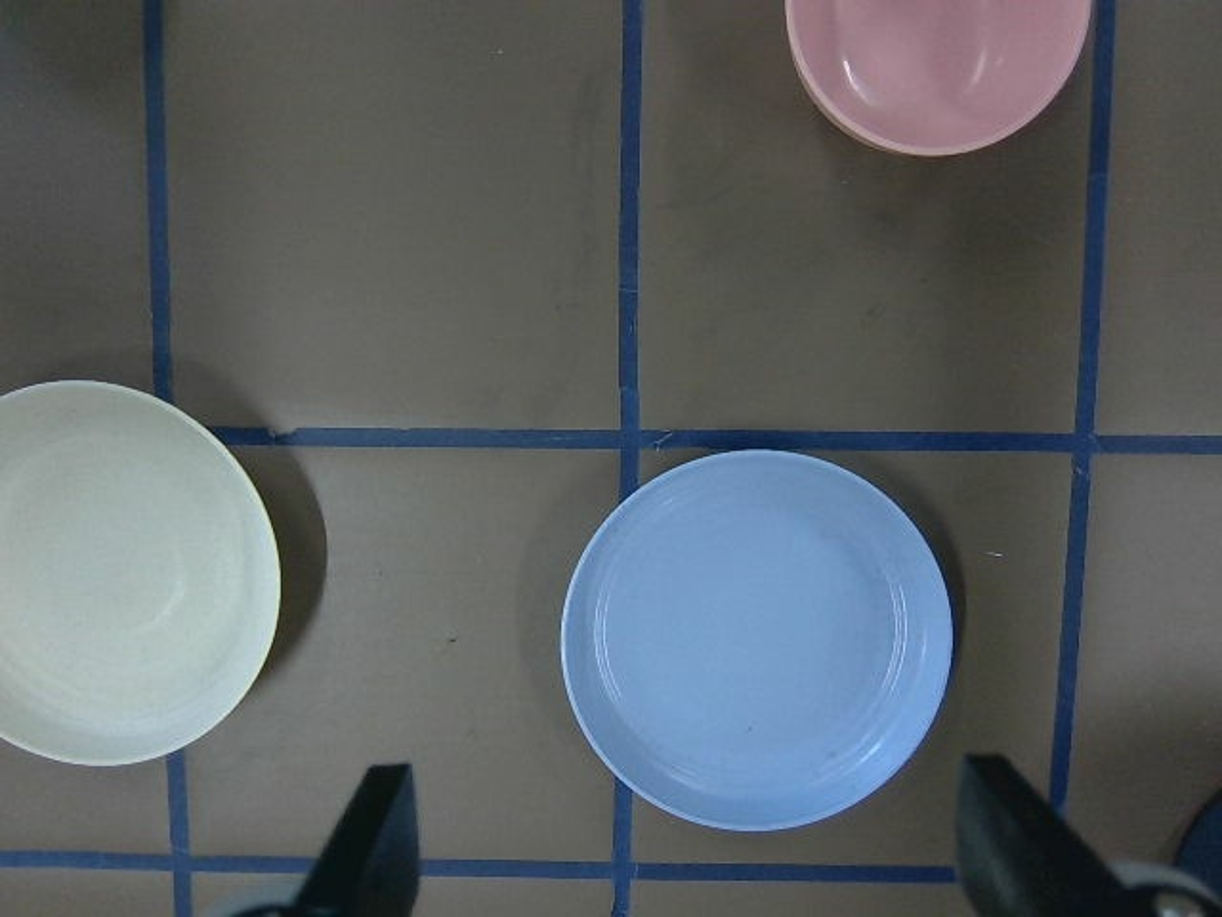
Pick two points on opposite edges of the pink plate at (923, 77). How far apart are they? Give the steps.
Physical span ≈ 12.2 cm
Opposite edges: (800, 77), (1068, 77)
Apparent span = 1068 - 800 = 268 px
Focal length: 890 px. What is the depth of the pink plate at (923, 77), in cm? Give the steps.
Distance = focal length * physical span / apparent span = 890 * 12.2 / 268 = 40.5 cm
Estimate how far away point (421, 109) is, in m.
0.455
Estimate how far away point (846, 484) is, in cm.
45.4
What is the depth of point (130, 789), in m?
0.492
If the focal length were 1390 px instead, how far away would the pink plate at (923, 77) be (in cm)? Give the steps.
Distance = focal length * physical span / apparent span = 1390 * 12.2 / 268 = 63.3 cm
